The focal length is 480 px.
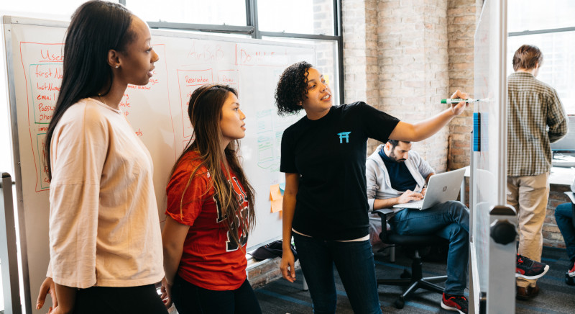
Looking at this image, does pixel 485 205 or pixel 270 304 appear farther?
pixel 270 304

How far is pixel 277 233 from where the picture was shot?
281cm

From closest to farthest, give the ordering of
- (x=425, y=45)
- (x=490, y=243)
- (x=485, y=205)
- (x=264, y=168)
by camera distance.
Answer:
(x=490, y=243), (x=485, y=205), (x=264, y=168), (x=425, y=45)

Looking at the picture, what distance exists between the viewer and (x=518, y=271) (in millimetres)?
2951

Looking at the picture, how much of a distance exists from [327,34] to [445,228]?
197cm

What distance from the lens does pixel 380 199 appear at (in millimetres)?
3131

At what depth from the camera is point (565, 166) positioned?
379 centimetres

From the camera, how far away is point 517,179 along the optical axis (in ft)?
10.4

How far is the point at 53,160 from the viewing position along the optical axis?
120cm

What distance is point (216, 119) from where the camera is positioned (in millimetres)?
1732

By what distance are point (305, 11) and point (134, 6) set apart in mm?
1661

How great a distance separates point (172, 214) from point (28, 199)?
50 centimetres

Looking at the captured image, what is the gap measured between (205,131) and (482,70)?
3.11 feet

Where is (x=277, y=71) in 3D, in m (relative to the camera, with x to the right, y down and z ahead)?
(-0.06, -0.49, 2.78)

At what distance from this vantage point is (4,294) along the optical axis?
1604 mm

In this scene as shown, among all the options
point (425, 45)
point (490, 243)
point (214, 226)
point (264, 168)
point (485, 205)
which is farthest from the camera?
point (425, 45)

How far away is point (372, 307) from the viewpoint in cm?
183

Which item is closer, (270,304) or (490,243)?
(490,243)

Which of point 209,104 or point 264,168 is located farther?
point 264,168

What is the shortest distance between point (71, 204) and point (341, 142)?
1.01 metres

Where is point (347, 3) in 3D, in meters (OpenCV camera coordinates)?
(0.51, -1.31, 4.08)

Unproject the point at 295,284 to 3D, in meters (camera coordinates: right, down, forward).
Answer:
(0.05, 0.92, 3.44)

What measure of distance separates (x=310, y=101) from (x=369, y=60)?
2362 millimetres
